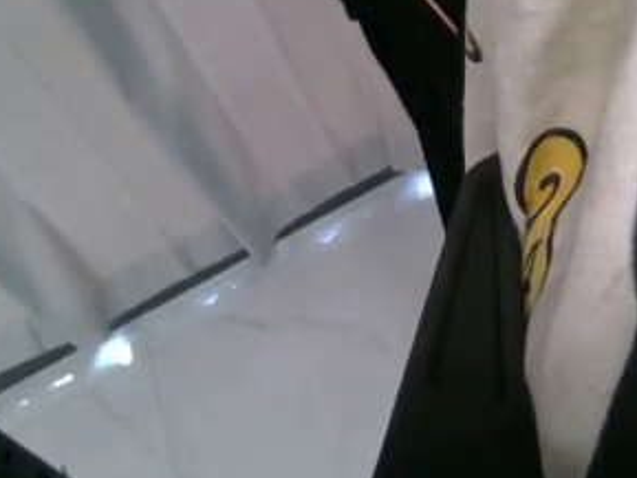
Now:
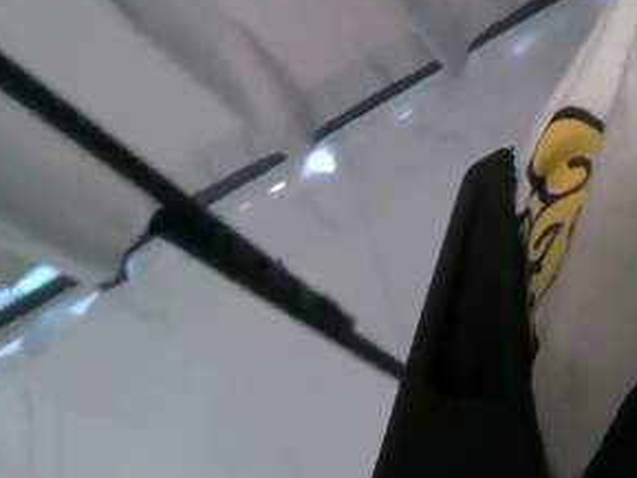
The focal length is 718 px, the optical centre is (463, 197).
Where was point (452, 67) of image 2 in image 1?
[260, 255]
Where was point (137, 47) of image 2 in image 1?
out of view
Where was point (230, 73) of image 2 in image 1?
[19, 262]
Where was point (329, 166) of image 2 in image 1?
[126, 357]
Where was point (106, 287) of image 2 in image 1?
out of view
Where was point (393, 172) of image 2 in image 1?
[194, 363]
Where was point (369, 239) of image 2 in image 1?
[164, 435]
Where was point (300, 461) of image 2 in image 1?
out of view
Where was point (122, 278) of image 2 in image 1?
out of view
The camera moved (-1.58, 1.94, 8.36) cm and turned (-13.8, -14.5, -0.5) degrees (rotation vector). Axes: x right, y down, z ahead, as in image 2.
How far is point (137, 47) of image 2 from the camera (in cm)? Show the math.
In image 1: out of view, so can't triangulate
Depth by eye ≈ 134.2 cm
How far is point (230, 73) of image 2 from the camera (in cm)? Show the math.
In image 1: (19, 262)
Lens distortion: too large to triangulate
Depth by eye ≈ 145.1 cm
